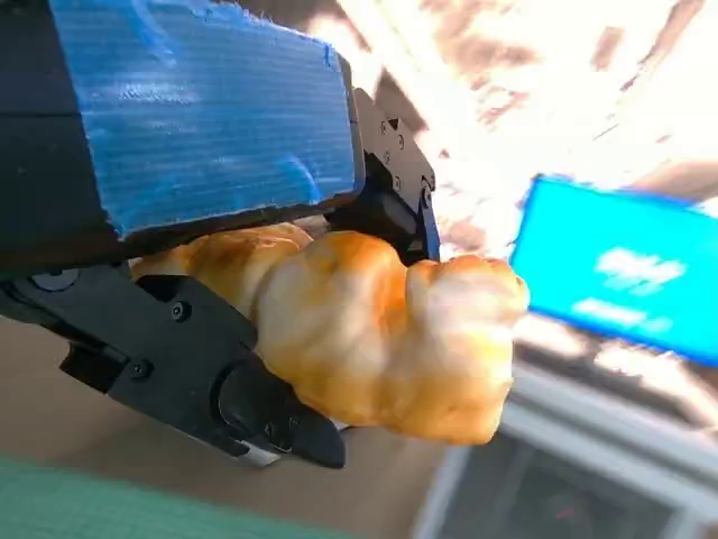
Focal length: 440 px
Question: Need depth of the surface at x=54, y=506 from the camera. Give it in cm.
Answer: approximately 32.1 cm

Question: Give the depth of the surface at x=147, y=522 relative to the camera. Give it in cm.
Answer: approximately 33.4 cm

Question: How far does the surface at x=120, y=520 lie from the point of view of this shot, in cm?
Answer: approximately 32.9 cm

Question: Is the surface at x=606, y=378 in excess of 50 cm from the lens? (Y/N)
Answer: Y

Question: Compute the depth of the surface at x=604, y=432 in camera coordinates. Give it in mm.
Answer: approximately 951 mm

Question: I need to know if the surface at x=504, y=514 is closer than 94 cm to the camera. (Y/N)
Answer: N

